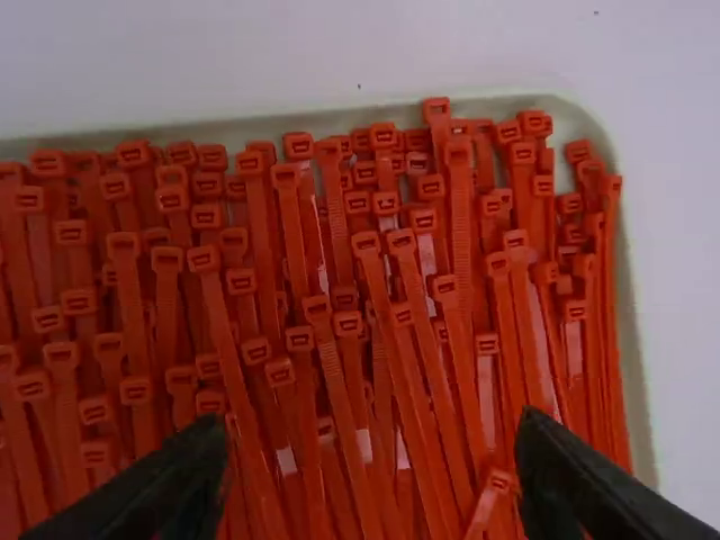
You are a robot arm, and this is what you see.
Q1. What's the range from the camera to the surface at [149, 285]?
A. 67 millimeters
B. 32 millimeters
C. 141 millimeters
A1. C. 141 millimeters

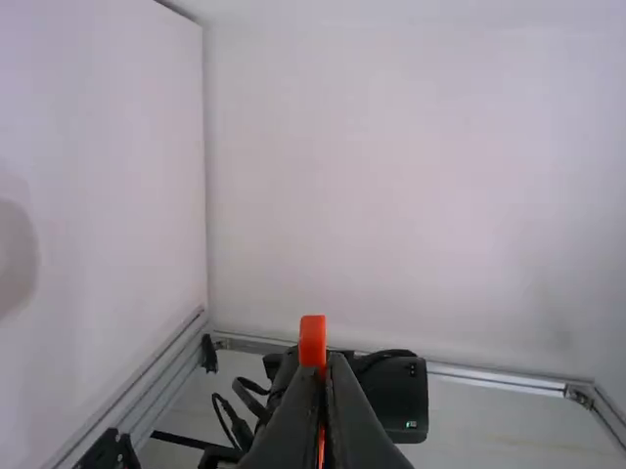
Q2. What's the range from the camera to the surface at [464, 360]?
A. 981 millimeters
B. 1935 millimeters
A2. A. 981 millimeters

